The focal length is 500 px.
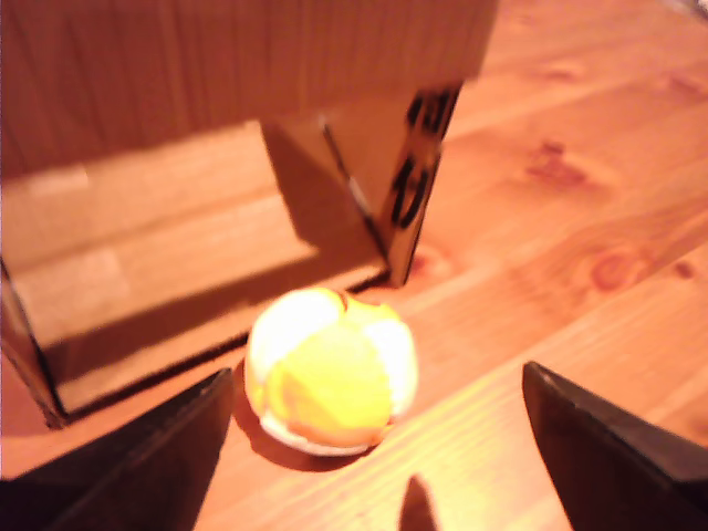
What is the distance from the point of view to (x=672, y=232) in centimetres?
28.5

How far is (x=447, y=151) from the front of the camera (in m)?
0.311

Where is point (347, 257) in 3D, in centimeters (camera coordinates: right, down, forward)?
(-0.4, -0.6, 22.3)

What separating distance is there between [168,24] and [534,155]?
0.270 m

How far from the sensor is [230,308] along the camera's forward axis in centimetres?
20.0

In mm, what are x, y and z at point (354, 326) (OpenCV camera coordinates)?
(-1, 19, 162)

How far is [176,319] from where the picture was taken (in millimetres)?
192

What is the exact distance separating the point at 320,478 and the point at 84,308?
104mm

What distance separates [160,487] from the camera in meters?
0.093

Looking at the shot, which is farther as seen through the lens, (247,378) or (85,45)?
(247,378)

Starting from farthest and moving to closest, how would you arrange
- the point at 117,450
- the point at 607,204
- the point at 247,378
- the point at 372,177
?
the point at 607,204, the point at 372,177, the point at 247,378, the point at 117,450

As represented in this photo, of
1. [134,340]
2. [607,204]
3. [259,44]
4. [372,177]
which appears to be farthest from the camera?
[607,204]

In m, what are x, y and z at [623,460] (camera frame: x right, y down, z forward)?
(0.045, 0.032, 0.085)

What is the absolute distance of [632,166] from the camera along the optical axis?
0.325 metres

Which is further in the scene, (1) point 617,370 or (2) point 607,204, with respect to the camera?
(2) point 607,204

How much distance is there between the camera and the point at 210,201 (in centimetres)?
20.6

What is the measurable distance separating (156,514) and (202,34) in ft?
0.305

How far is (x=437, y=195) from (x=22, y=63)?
22.0cm

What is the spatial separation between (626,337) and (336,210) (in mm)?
145

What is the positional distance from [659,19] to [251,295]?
0.536m

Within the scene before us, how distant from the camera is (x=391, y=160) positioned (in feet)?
0.652

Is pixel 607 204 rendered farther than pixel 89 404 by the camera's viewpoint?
Yes

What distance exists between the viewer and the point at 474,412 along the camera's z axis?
196 millimetres
